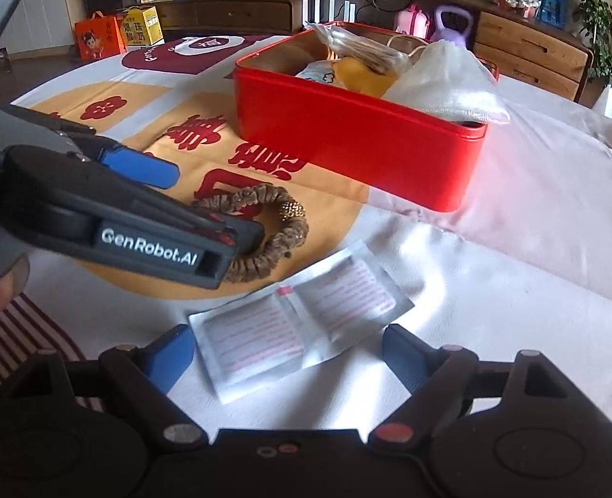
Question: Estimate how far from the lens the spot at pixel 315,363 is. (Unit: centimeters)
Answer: I'd say 15.2 centimeters.

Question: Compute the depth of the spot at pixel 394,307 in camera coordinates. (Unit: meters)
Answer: 0.169 meters, roughly.

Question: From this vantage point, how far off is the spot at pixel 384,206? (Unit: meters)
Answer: It's 0.226 meters away.

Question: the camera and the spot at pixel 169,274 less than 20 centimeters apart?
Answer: yes

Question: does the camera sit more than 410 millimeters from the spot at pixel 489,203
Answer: no

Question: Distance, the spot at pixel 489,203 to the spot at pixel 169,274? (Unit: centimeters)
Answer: My estimate is 21.8 centimeters.

